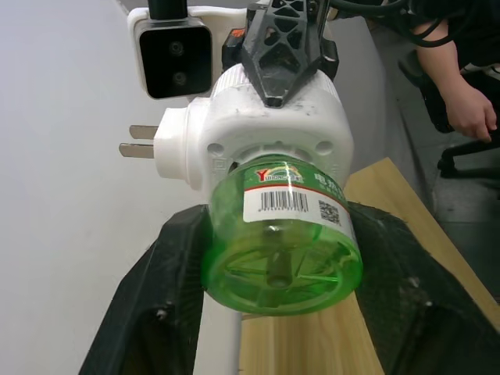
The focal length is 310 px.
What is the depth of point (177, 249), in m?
0.068
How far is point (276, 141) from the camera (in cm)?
9.7
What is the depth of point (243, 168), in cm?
8.8
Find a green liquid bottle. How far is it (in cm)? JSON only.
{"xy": [283, 257], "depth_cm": 7.3}
